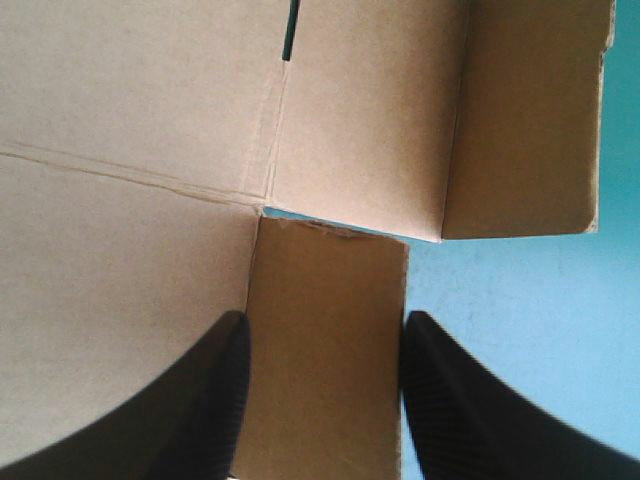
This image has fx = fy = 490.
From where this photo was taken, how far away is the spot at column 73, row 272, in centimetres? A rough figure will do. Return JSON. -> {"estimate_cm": 16}
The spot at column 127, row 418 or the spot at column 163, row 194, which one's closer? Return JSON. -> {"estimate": "spot at column 127, row 418"}
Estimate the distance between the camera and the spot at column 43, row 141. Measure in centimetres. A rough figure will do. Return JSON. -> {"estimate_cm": 15}
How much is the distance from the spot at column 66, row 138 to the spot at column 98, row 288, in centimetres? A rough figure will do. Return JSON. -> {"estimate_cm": 5}
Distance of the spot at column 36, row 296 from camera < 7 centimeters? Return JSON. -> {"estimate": false}
